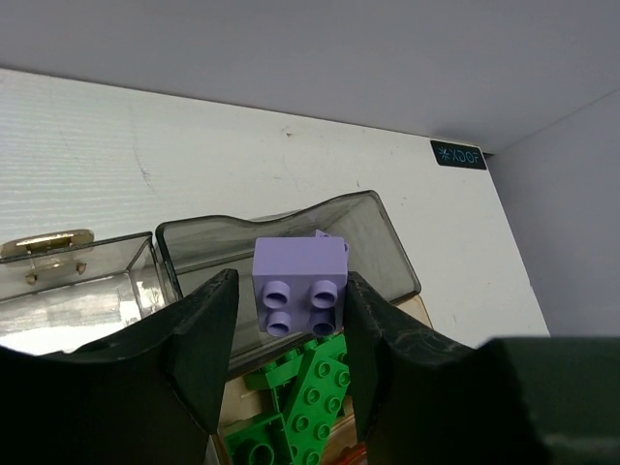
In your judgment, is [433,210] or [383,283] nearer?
[383,283]

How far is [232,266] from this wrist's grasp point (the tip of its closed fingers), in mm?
124

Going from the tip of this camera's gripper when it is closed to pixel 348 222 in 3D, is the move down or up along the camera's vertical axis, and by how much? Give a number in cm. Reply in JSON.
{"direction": "up", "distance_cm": 2.8}

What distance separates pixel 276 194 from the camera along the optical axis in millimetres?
309

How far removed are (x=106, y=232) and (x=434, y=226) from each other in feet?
1.038

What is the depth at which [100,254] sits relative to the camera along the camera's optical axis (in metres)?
0.185

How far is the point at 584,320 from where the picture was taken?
18.98 inches

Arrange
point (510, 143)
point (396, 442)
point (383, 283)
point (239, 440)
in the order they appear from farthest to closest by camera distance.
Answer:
point (510, 143) → point (383, 283) → point (239, 440) → point (396, 442)

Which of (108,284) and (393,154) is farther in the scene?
(393,154)

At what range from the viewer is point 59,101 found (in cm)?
24.0

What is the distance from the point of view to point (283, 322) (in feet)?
0.446

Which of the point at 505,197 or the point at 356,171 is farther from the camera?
the point at 505,197

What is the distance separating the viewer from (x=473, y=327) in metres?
0.387

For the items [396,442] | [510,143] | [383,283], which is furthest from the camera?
[510,143]

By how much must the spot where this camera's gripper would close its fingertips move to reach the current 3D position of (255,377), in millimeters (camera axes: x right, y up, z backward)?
(-23, -68, -80)

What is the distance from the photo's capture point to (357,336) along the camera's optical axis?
104mm

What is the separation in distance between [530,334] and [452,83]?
29.8cm

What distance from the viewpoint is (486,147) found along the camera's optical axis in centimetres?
53.9

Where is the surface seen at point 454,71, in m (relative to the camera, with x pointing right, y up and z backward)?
(0.138, 0.150, -0.342)

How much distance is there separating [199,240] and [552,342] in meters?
0.206

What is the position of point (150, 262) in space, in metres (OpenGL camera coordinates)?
(-0.083, -0.014, -0.207)

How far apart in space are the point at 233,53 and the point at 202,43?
0.075 feet

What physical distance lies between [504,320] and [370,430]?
0.398 m

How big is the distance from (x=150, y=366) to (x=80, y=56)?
9.59 inches

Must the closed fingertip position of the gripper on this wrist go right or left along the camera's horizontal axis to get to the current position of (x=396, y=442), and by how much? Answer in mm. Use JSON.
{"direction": "right", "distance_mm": 22}

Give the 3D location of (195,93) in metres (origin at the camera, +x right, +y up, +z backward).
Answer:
(-0.083, 0.110, -0.291)

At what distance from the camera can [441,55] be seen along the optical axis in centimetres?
31.6
